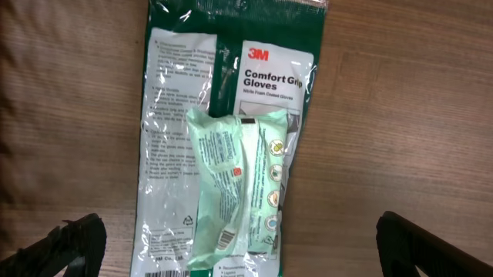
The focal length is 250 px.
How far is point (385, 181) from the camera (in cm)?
24.3
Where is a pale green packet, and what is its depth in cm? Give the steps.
Location: (236, 141)
Edge pixels: (237, 115), (237, 254)
Apparent size = 254 - 115 = 139 px
Real size ≈ 10.8 cm
Depth = focal length × real size / apparent size = 250 × 10.8 / 139 = 19.4 cm
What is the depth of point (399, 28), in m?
0.23
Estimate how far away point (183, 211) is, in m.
0.20
